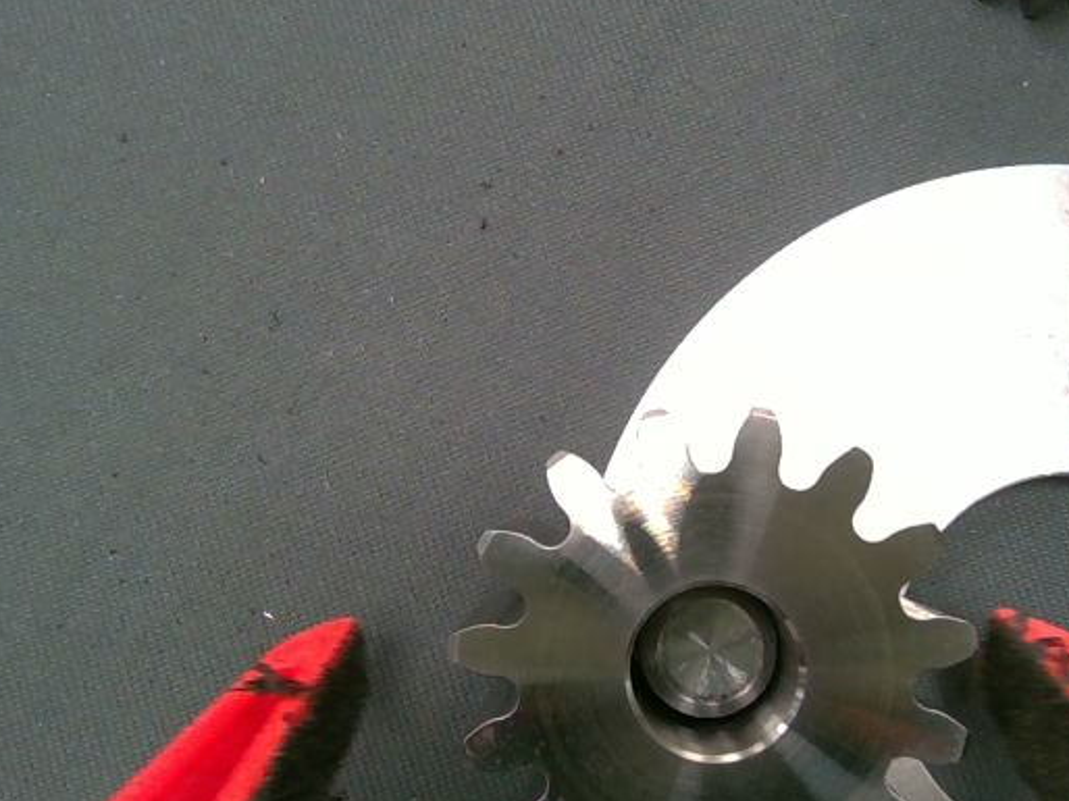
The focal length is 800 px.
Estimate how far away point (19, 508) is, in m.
0.111
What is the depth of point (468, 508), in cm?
11.1
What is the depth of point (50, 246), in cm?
11.2
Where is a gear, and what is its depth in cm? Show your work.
Pixel: (716, 652)
Edges: (507, 764), (905, 584)
Size in pixels = sqrt((905 - 507)^2 + (764 - 584)^2) = 437 px
Actual size ≈ 4.5 cm
Distance from the camera = focal length * actual size / size in pixels = 800 * 4.5 / 437 = 8.2 cm
